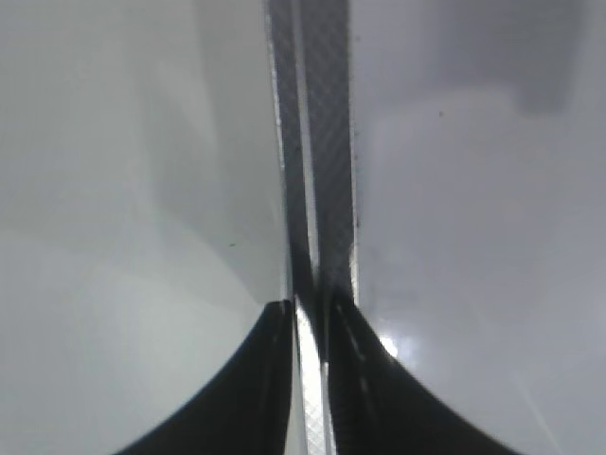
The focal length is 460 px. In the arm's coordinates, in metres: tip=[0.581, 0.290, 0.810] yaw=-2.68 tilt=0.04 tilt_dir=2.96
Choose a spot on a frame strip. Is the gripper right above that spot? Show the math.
Frame strip: at (322, 141)
Spot straight below the gripper: (311, 322)
Gap right in the picture ≈ 0.002 m
Gap up in the picture ≈ 0.051 m
Picture right, in the arm's axes = (cos(yaw), sin(yaw)) = (cos(-2.68), sin(-2.68)) = (-0.895, -0.445)
Picture up, in the arm's axes = (-sin(yaw), cos(yaw)) = (0.445, -0.895)
Move = gap right · picture right + gap up · picture up = 0.002 · (-0.895, -0.445) + 0.051 · (0.445, -0.895) = (0.021, -0.047) m
Target = tip + move = (0.581, 0.290) + (0.021, -0.047) = (0.602, 0.243) m
Distance to move = √(0.021² + (-0.047)²) = 0.051 m
Lined up (within 0.02 m)? 0.051 ≥ 0.02, so no
